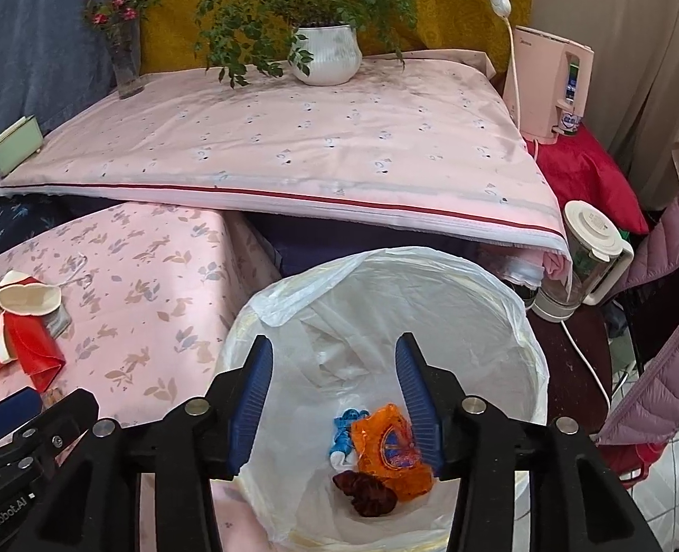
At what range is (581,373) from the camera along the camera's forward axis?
0.480 meters

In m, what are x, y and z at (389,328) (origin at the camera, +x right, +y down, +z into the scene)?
(0.055, 0.058, 0.357)

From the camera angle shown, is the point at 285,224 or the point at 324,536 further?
the point at 285,224

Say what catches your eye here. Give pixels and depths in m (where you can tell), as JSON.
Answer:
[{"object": "blender jug", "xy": [585, 257], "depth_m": 0.449}, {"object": "blue scrap", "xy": [343, 429]}, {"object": "white-lined trash bin", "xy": [517, 331], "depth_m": 0.234}, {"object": "pink appliance", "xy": [551, 83], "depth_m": 0.464}, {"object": "orange wrapper", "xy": [385, 458]}]

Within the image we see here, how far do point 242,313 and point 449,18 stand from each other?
84.5 cm

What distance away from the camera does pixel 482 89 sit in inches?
23.33

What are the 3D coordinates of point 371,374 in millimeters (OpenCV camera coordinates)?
(41, 127, 409)

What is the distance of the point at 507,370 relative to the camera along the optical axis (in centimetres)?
24.7

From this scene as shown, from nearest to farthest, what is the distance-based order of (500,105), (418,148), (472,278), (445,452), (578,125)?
(445,452) < (472,278) < (418,148) < (500,105) < (578,125)

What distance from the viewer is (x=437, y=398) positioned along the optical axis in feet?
0.276

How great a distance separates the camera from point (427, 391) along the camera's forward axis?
0.088 meters

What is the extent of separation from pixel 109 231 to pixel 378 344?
1.292 ft

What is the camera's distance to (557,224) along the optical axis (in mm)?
299

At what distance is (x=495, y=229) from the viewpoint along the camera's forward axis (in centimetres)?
30.6

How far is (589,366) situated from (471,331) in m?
0.425

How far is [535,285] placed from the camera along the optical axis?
343 mm

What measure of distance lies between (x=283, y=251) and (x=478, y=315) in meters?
0.442

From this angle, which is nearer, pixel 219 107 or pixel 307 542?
pixel 307 542
